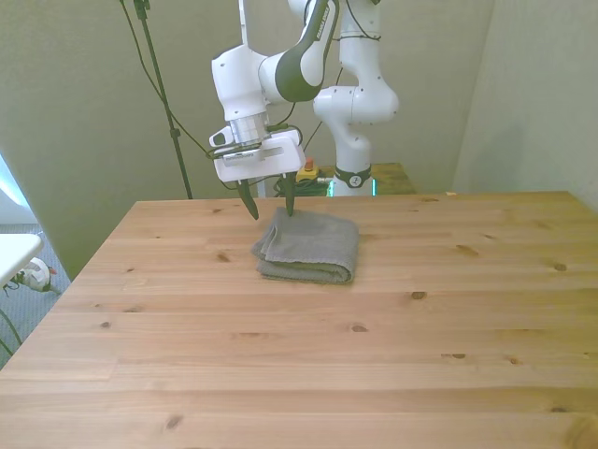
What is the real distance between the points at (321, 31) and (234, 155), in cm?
30.0
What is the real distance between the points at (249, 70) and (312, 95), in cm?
12.7
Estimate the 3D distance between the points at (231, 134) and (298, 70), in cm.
17.9
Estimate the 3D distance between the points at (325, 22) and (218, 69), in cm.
23.3
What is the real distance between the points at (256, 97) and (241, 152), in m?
0.118
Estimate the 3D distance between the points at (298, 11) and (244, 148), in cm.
32.8
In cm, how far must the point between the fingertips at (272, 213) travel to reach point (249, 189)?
7.4
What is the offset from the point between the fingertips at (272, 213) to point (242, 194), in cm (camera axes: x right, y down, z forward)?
-6.6, -4.3, -0.9
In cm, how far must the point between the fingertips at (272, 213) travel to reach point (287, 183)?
9.0
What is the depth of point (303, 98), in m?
0.708
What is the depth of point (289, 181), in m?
0.783
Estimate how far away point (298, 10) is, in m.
0.794
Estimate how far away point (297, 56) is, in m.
0.673
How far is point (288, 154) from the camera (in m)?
0.737
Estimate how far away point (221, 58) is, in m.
0.679
